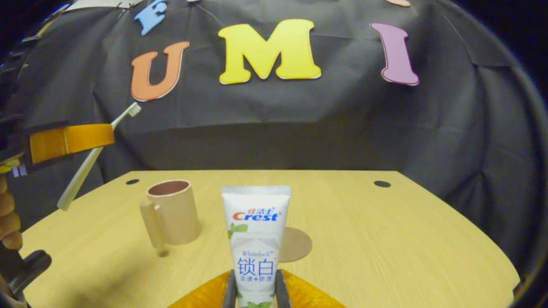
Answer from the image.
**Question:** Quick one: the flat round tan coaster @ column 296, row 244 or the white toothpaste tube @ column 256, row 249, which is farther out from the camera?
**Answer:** The flat round tan coaster.

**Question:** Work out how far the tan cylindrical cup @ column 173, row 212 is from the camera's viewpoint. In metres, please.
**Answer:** 0.268 metres, roughly.

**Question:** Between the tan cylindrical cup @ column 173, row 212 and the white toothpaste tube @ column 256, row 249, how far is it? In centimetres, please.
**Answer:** The distance is about 22.6 centimetres.

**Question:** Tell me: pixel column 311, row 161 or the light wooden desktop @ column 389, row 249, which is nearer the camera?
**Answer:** The light wooden desktop @ column 389, row 249 is closer.

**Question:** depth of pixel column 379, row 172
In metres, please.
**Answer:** 0.668 metres.

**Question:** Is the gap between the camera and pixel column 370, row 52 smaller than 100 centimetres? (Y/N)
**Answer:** Y

